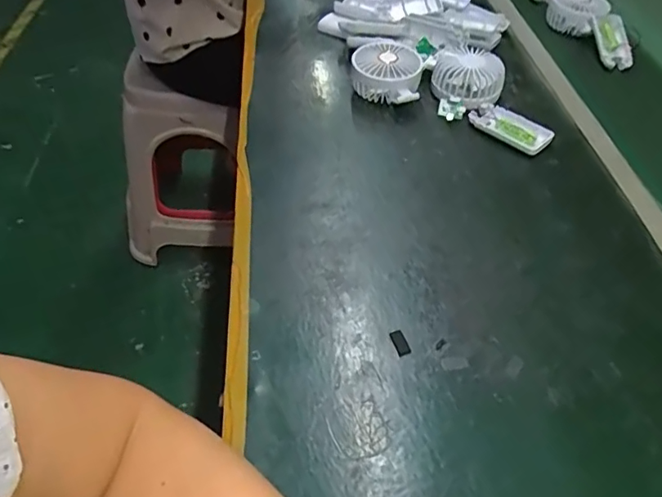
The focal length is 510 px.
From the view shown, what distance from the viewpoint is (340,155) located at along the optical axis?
591 millimetres

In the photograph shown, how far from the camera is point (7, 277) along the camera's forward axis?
1.357m

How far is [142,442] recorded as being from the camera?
30.0 cm

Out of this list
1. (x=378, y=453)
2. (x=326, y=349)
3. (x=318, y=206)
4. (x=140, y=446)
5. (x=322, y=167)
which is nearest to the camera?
(x=140, y=446)

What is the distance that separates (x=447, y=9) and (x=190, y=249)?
80.4 cm

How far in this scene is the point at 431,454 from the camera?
0.360 m

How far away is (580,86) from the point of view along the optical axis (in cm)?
70.3

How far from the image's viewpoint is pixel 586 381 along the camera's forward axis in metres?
0.397

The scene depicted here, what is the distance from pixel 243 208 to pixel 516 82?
1.373ft

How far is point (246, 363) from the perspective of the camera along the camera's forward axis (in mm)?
402

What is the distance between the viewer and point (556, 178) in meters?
0.554

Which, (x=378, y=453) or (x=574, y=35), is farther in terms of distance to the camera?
(x=574, y=35)

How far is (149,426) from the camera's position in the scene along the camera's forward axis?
30.8 centimetres

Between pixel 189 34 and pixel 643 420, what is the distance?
889 mm

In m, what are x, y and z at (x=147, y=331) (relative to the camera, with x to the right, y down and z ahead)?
(-0.429, 0.194, 1.190)

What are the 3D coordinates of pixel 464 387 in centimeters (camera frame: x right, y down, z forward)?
(10.4, 10.8, 39.6)

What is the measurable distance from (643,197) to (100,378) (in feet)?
1.769

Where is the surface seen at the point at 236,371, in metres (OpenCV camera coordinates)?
(-0.073, 0.095, 0.395)

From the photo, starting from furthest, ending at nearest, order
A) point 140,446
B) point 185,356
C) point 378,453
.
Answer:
point 185,356
point 378,453
point 140,446

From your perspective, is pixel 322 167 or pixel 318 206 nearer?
pixel 318 206

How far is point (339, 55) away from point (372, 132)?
0.637ft

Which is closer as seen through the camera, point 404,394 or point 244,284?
point 404,394

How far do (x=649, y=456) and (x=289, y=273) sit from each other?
1.022 feet
